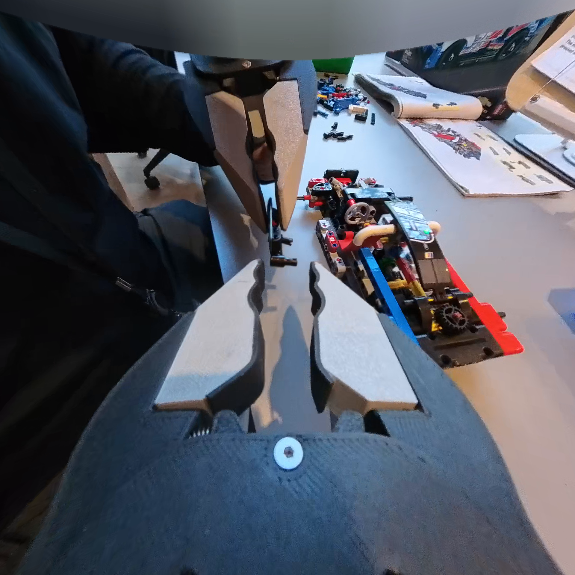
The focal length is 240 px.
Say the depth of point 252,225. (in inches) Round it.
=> 11 inches
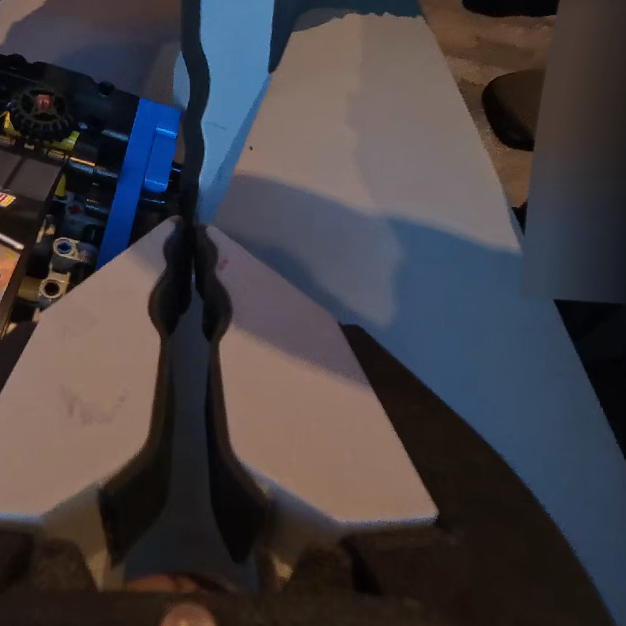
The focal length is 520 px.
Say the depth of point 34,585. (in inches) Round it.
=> 2 inches
